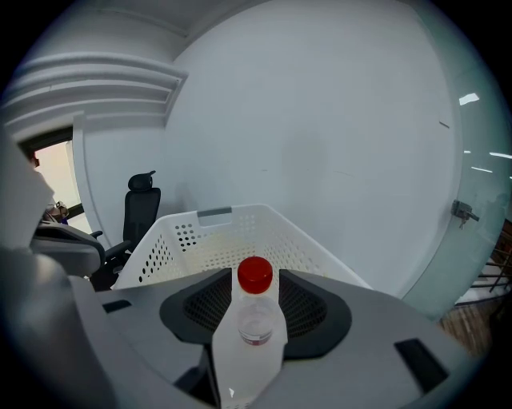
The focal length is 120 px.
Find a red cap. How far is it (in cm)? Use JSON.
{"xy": [254, 273], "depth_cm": 8.2}
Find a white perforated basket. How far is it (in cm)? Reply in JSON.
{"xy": [210, 240], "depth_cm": 28.5}
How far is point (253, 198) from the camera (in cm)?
83.0
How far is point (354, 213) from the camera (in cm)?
52.8
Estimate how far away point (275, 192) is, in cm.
73.1
